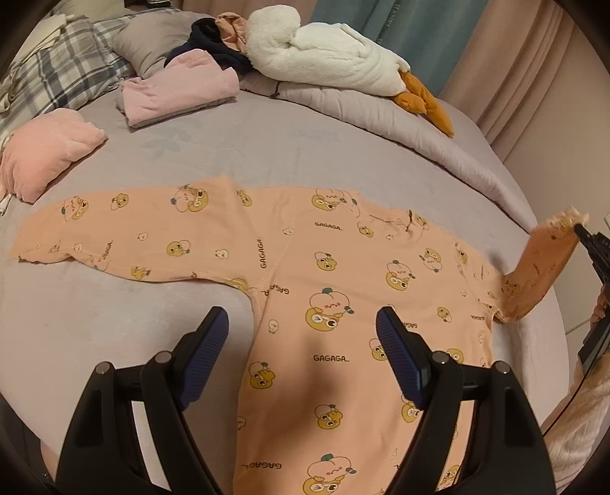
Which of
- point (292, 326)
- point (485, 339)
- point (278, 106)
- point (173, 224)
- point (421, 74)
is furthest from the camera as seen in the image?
point (421, 74)

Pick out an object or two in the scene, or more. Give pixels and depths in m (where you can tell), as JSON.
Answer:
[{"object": "lilac bed", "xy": [267, 152], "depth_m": 0.345}, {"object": "white plush goose", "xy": [324, 53], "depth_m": 0.399}, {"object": "plaid pillow", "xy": [58, 76]}, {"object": "folded pink garment", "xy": [180, 91], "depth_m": 0.319}, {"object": "pink cushion", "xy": [41, 152]}]

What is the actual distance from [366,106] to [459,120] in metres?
0.791

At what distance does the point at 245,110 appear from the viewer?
16.60 inches

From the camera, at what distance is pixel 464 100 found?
91.5cm

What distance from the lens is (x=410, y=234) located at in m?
0.327

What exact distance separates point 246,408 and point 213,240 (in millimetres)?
163

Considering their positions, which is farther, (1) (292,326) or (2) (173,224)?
(2) (173,224)

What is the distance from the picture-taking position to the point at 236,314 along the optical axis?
0.638 ft

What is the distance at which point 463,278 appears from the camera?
31.2 cm

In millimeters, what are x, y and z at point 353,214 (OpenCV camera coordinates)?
(65, -48, 312)

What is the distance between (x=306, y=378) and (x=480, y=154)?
1015 millimetres

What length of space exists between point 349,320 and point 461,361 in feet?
0.565

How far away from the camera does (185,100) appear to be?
0.329 meters

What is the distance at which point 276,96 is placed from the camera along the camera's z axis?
1.628ft

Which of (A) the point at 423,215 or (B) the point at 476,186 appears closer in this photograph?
(A) the point at 423,215

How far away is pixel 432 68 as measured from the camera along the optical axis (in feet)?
2.745

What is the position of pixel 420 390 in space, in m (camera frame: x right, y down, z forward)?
(0.039, 0.048, 0.062)
